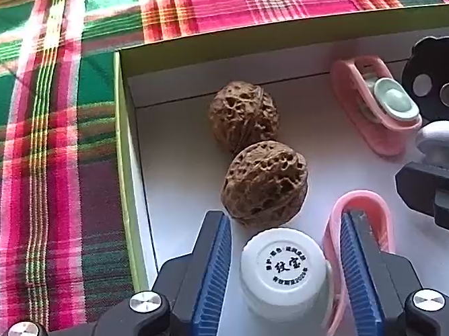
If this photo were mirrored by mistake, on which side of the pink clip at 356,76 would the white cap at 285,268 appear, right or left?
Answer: right
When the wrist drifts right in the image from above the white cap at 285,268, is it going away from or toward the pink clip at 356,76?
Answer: toward
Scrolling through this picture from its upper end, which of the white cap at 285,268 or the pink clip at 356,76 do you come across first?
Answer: the pink clip
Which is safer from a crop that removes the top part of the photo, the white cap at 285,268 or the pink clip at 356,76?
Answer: the white cap
